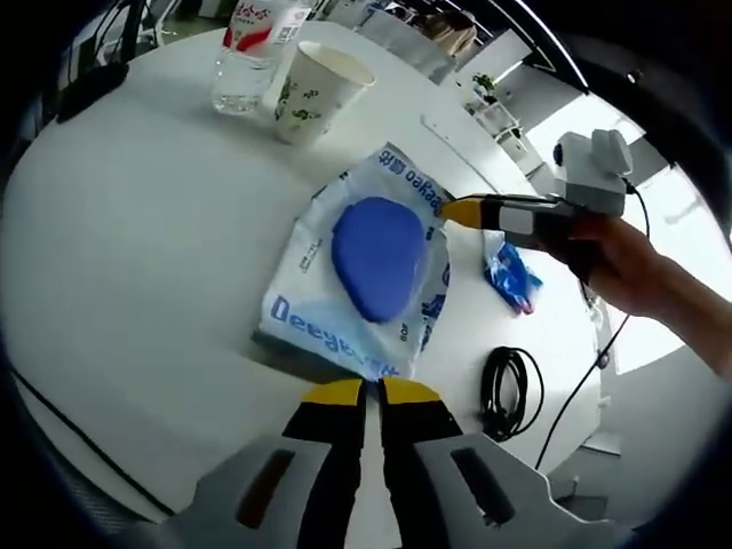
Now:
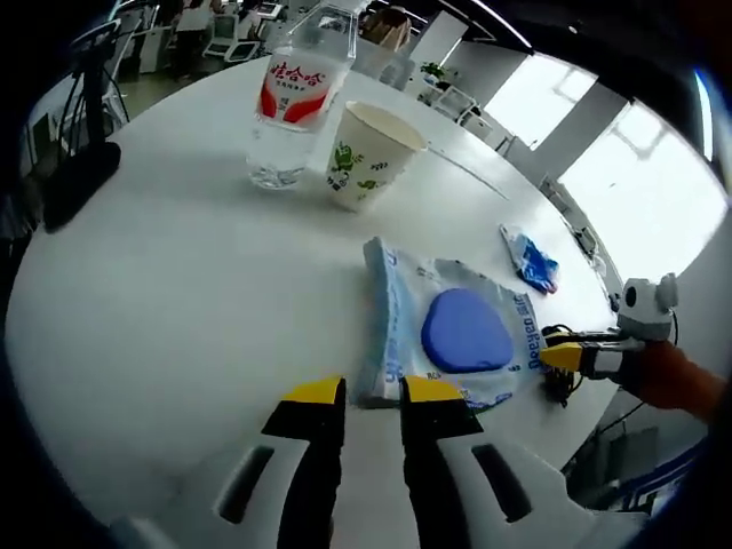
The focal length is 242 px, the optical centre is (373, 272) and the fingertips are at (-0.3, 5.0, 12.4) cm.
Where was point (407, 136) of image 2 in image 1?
[350, 70]
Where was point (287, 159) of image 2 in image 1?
[238, 86]
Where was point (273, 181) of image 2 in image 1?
[229, 107]
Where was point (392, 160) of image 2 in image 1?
[328, 91]
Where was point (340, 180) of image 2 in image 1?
[280, 109]
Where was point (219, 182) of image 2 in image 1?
[191, 105]
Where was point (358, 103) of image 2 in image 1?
[321, 46]
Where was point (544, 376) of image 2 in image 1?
[479, 403]
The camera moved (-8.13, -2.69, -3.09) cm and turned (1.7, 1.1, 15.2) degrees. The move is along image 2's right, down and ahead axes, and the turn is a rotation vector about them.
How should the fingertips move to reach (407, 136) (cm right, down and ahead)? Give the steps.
In image 1: (350, 70)
Lens distortion: too large to triangulate
Depth by eye ≈ 18.0 cm
Right of the camera ≈ 2.9 cm
Down from the camera ≈ -11.5 cm
From the fingertips = (right, down, depth) - fingertips = (2.9, -11.5, 18.0) - (-0.3, 5.0, 12.4) = (3.2, -16.5, 5.6) cm
Between the fingers? no
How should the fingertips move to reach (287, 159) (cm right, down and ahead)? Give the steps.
In image 1: (238, 86)
Lens distortion: too large to triangulate
Depth by eye ≈ 16.0 cm
Right of the camera ≈ -6.5 cm
Down from the camera ≈ -8.5 cm
From the fingertips = (right, down, depth) - fingertips = (-6.5, -8.5, 16.0) - (-0.3, 5.0, 12.4) = (-6.2, -13.5, 3.6) cm
Between the fingers? no
